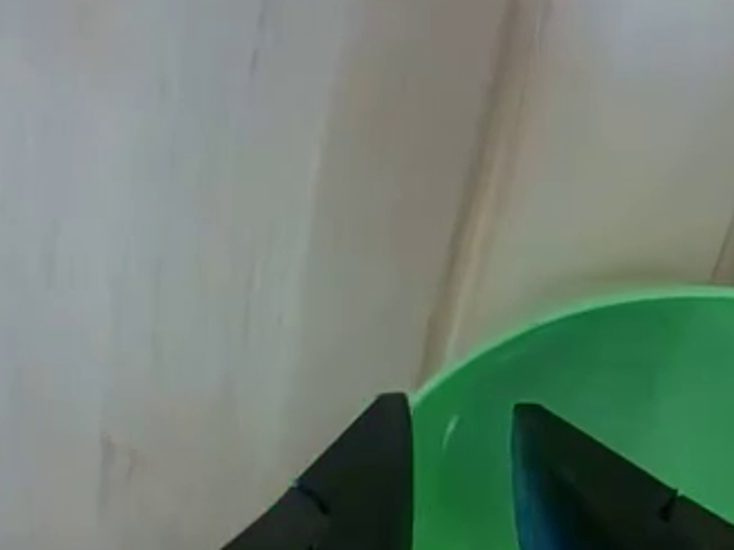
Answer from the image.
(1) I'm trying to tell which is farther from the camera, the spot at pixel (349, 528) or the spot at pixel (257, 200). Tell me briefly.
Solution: The spot at pixel (257, 200), by depth.
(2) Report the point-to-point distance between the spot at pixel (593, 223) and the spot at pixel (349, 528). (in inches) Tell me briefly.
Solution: Best guess: 4.1 inches.
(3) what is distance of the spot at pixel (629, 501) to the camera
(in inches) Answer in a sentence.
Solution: The camera is 2.8 inches from the spot at pixel (629, 501).
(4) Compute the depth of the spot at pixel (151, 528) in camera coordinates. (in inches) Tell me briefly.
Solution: Somewhere near 7.5 inches.
